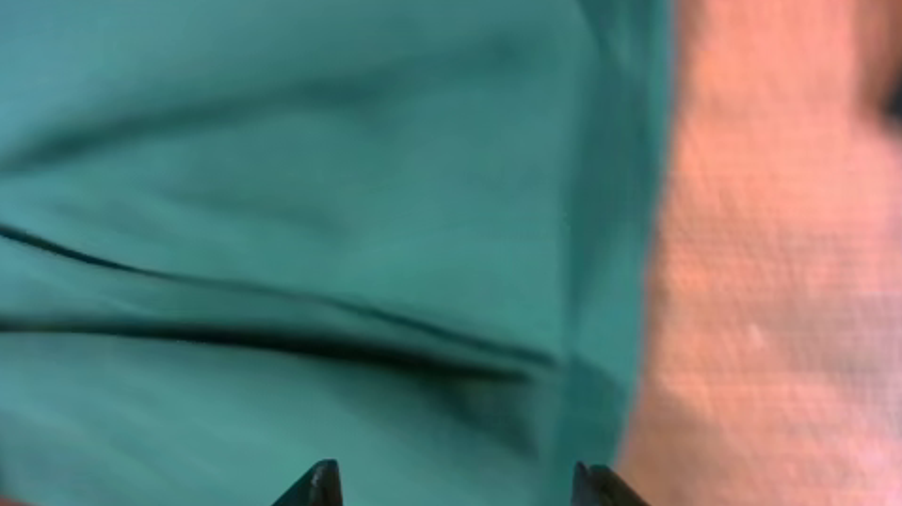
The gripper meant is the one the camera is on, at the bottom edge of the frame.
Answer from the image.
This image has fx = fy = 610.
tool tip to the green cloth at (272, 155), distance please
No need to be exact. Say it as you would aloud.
Six inches.
